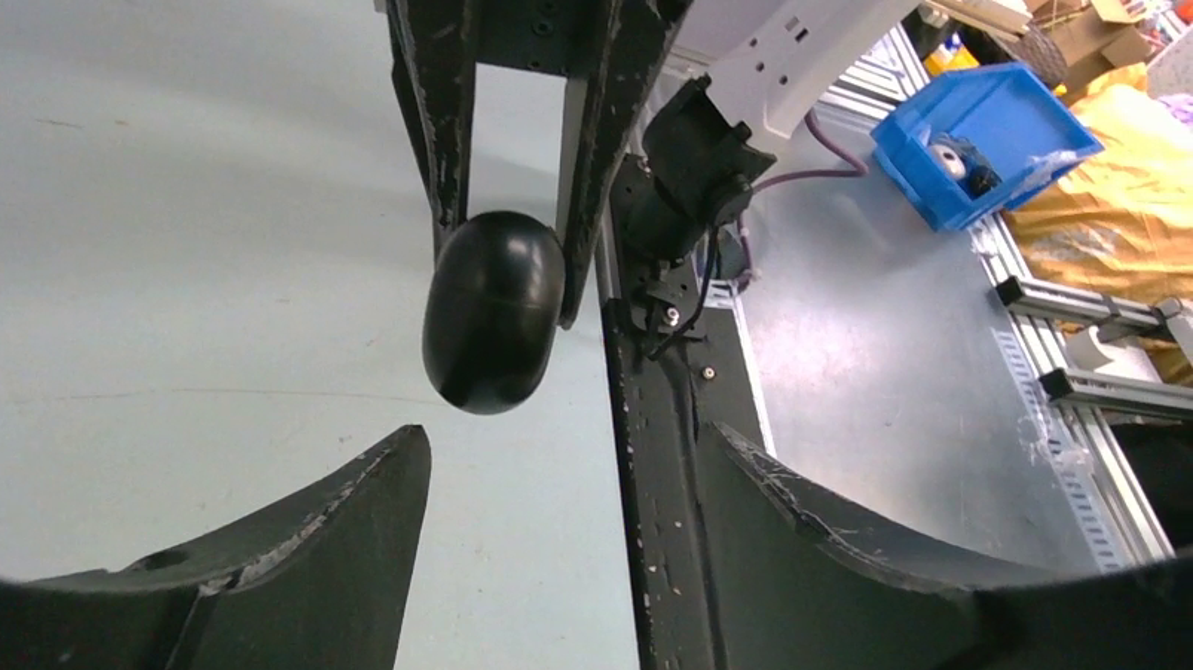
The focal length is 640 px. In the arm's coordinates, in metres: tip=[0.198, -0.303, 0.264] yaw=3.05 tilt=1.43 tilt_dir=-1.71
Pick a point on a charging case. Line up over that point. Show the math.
Charging case: pixel (493, 311)
Where the gripper would land: (416, 619)
Offset right in the picture: about -0.025 m, ignoring height (the point only appears right of the landing spot because of the viewpoint)
Offset up in the picture: about 0.003 m
Picture right, in the arm's axes = (cos(yaw), sin(yaw)) = (cos(3.05), sin(3.05)) = (-0.996, 0.091)
Picture up, in the arm's axes = (-sin(yaw), cos(yaw)) = (-0.091, -0.996)
Move = offset right * picture right + offset up * picture up = -0.025 * (-0.996, 0.091) + 0.003 * (-0.091, -0.996) = (0.025, -0.005) m
Target = tip + move = (0.198, -0.303) + (0.025, -0.005) = (0.223, -0.308) m
Length of the move = sqrt(0.025^2 + (-0.005)^2) = 0.025 m
Already lined up (within 0.02 m)? 0.025 >= 0.02, so no
